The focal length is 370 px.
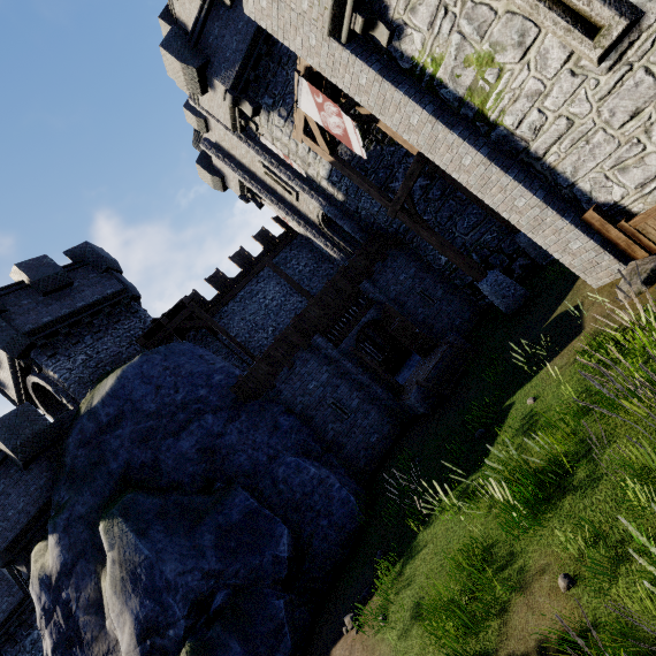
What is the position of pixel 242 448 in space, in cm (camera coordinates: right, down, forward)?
(-271, 383, 1199)

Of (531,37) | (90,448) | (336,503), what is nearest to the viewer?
(531,37)

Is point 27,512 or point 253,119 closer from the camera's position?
point 27,512

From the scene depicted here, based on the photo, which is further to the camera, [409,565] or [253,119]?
[253,119]

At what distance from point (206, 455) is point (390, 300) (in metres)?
8.82

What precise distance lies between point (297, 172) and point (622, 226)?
13695mm

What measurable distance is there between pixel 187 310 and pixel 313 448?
918cm

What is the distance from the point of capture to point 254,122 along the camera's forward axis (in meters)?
16.6

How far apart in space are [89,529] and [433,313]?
45.5ft

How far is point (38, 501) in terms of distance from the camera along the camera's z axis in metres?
13.6

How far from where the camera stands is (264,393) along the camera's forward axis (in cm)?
1351

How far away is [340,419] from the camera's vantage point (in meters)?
13.6

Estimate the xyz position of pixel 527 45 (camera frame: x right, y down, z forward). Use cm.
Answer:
(347, -489, 612)

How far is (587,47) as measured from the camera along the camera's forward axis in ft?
18.1

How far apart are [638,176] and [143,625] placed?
558 inches

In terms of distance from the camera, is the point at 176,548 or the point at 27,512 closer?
the point at 176,548

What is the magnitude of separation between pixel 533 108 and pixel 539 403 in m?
5.66

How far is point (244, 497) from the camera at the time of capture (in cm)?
1080

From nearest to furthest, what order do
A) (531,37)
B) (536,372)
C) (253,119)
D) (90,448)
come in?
1. (531,37)
2. (536,372)
3. (90,448)
4. (253,119)

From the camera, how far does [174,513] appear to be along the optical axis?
10.4 meters

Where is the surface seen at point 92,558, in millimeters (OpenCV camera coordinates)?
(-6667, 6554, 10932)

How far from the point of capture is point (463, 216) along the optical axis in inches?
561

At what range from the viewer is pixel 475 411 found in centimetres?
853
